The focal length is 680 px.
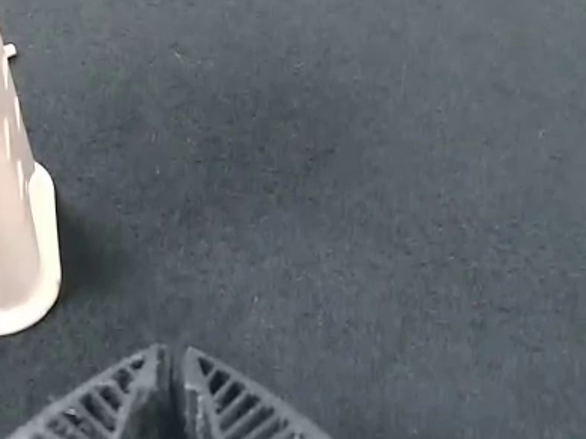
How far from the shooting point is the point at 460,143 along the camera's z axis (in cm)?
26.3

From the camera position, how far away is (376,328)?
0.212 m

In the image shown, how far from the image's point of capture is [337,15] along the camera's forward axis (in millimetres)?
302

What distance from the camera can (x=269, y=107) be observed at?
26.6cm

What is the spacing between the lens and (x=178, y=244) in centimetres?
22.4

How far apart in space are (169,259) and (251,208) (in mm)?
35

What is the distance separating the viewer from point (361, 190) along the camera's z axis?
0.245 m

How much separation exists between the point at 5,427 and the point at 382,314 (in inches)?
4.57

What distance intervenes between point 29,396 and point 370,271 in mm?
112

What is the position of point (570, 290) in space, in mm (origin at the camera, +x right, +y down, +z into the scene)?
(87, 23, 229)

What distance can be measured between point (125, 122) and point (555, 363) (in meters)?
0.167

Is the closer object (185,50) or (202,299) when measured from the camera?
(202,299)

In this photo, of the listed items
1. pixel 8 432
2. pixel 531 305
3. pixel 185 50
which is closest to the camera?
pixel 8 432

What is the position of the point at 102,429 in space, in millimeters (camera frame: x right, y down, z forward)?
(-30, 33, 105)

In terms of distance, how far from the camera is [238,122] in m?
0.259

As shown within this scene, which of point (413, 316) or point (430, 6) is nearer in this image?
point (413, 316)

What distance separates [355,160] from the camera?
0.254 meters

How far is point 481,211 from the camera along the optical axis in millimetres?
244

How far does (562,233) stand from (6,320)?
18.3 centimetres

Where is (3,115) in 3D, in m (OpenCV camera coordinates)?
(-0.074, -0.027, 0.169)

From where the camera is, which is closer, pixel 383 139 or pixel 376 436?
pixel 376 436

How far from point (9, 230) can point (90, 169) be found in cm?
6.8

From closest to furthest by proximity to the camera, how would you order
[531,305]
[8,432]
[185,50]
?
[8,432], [531,305], [185,50]
